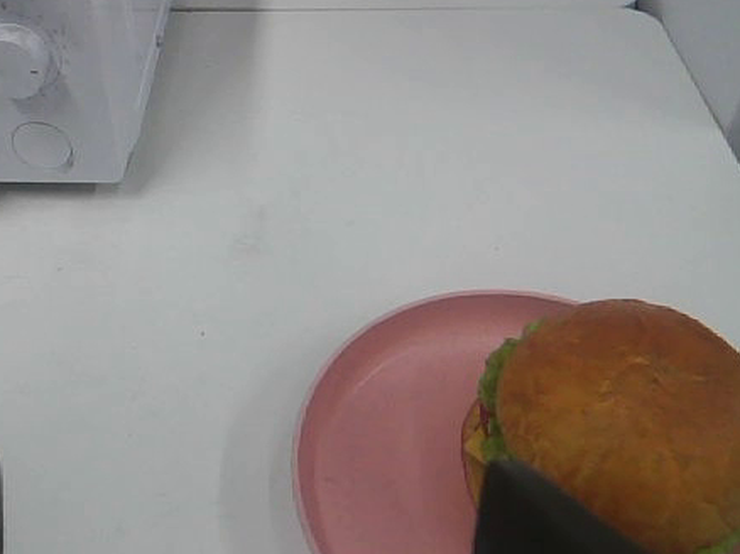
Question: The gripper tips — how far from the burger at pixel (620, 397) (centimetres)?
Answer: ~23.5 centimetres.

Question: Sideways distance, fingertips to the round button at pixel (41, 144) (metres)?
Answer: 0.114 metres left.

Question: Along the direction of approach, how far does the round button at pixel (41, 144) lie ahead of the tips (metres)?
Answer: ~0.401 metres.

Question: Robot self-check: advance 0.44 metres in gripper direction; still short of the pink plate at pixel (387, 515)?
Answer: No.

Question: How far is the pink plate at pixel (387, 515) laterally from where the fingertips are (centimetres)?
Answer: 6.8 centimetres right.

